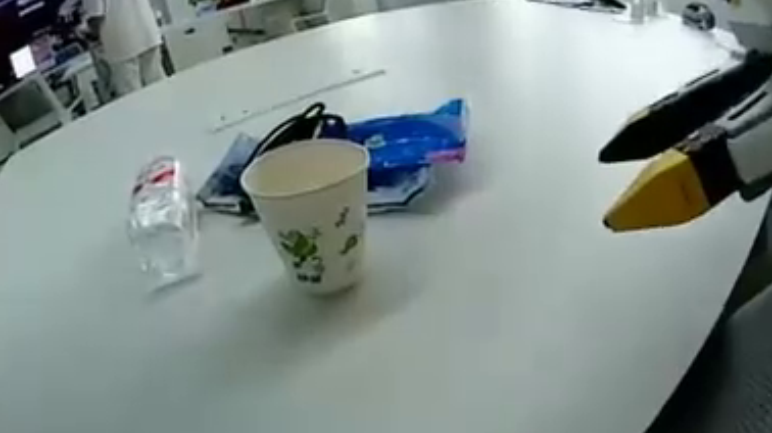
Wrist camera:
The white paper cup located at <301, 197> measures 60 millimetres across.
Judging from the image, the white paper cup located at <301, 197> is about 91 millimetres long.
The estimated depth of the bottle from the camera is 292 millimetres.
